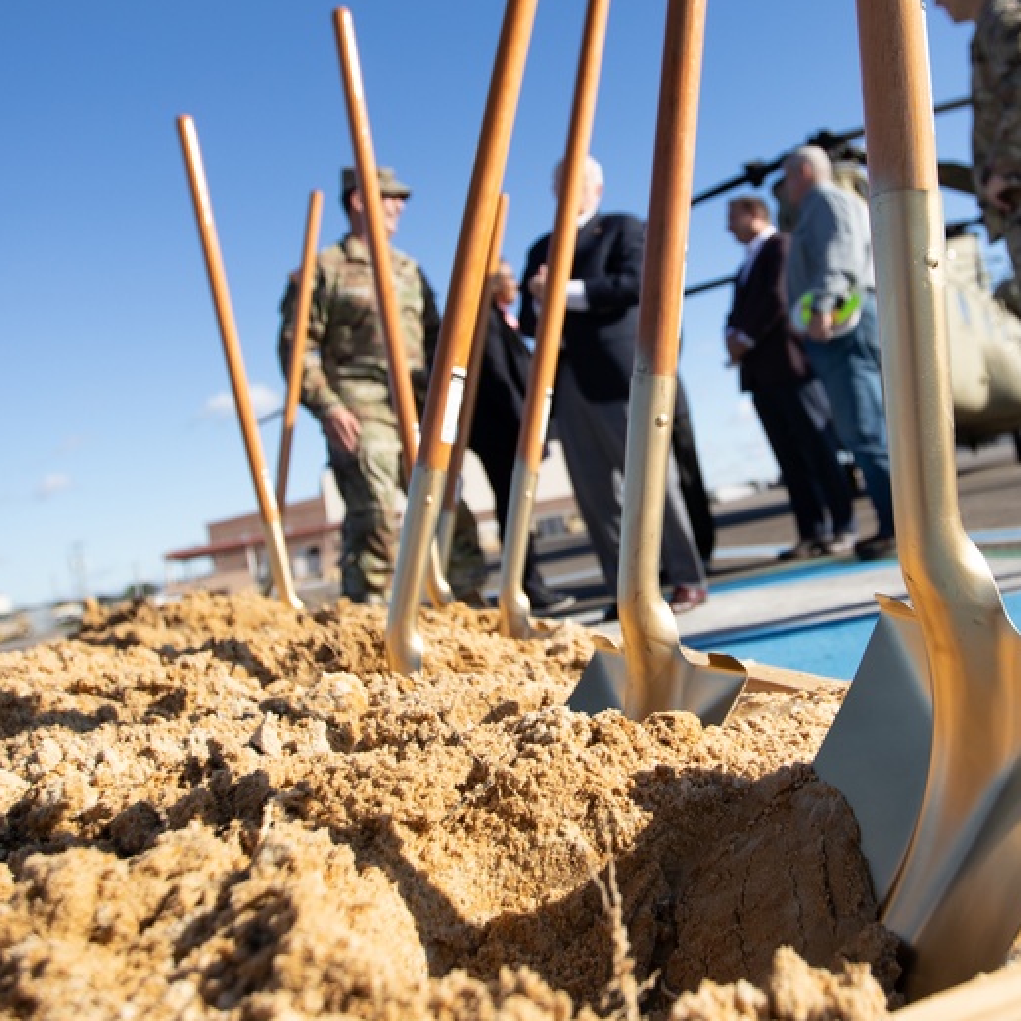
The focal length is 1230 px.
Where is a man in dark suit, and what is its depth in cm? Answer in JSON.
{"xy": [608, 384], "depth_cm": 402.2}
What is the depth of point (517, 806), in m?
1.367
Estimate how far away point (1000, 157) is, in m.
3.398
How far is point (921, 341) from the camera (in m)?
1.294
